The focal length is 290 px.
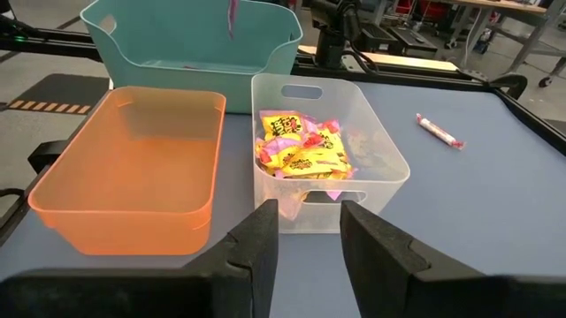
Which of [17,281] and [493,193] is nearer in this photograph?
[17,281]

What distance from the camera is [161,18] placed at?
47.1 cm

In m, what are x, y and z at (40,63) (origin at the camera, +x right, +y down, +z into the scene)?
(-1.827, -0.726, 2.121)

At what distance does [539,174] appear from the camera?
0.415 meters

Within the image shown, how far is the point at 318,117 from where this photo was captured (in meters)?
0.407

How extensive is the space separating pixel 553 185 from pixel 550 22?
12.112 feet

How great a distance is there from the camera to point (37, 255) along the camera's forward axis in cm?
23.4

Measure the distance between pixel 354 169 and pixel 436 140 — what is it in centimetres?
19.7

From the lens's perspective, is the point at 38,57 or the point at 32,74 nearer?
the point at 32,74

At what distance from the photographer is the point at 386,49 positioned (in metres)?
2.114

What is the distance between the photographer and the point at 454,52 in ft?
11.881

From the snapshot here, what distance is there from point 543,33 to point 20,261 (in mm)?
4253

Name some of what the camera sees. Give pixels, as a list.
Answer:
- clear bin (389, 168)

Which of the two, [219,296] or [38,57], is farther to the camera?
[38,57]

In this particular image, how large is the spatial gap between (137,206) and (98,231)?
6.7 cm

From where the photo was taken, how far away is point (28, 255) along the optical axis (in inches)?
9.18

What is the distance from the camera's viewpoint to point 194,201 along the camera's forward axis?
0.297 m

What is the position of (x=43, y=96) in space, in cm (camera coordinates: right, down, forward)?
(-151.6, -40.0, 178.5)
